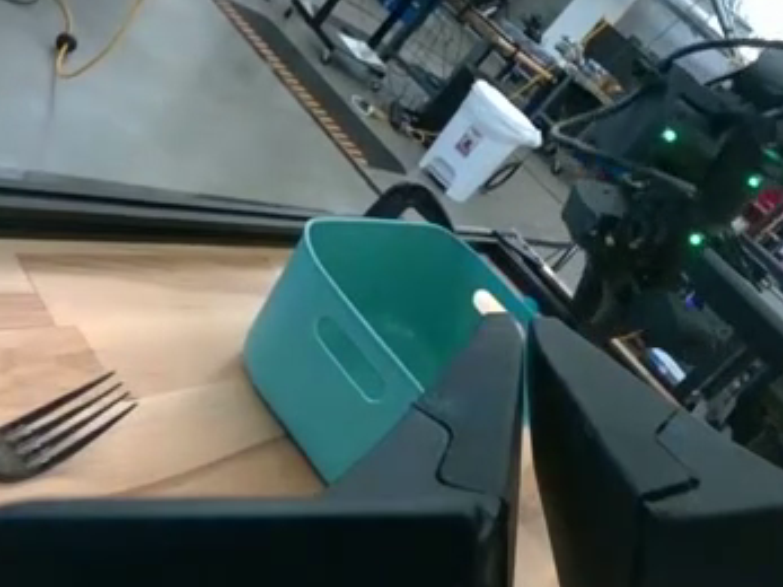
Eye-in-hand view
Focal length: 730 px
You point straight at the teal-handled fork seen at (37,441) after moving 16 cm left and 11 cm down.
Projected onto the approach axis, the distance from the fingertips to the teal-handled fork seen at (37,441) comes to 12 cm.
